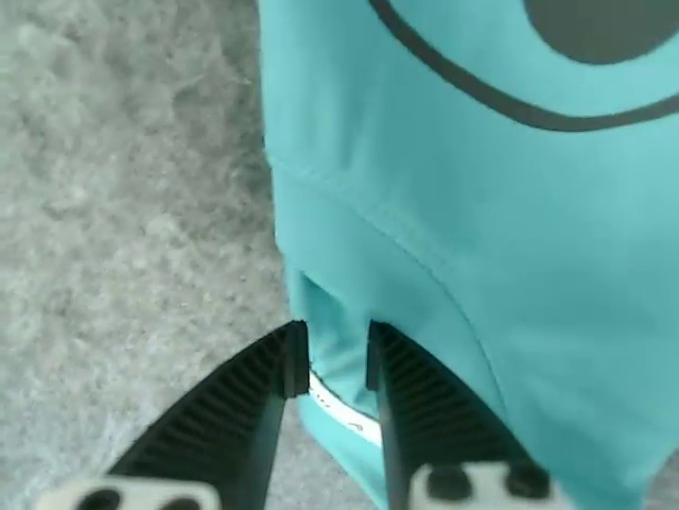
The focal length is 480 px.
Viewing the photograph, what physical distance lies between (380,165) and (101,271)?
8.7 centimetres

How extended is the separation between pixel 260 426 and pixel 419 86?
83 mm

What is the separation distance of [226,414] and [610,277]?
0.332 ft

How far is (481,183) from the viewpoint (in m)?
0.120

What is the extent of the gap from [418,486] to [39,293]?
0.126 m

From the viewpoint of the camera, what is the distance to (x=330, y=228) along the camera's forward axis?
0.128 metres

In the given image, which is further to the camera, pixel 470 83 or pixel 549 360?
pixel 549 360

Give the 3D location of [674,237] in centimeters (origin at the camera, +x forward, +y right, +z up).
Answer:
(11.9, 8.4, 0.5)

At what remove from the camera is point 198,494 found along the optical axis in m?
0.071

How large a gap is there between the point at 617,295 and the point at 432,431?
0.071 meters

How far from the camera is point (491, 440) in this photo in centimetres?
8.7

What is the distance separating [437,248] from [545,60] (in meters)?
0.050

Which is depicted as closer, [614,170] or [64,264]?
[614,170]

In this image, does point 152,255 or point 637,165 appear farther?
point 152,255

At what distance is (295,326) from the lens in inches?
4.94

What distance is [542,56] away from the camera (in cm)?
10.8

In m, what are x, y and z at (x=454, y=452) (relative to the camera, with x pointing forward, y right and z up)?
(0.084, 0.020, -0.034)

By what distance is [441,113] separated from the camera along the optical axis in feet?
0.377

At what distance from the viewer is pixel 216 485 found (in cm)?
7.8

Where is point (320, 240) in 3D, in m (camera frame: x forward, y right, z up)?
(0.129, -0.005, 0.004)

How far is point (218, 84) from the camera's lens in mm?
122
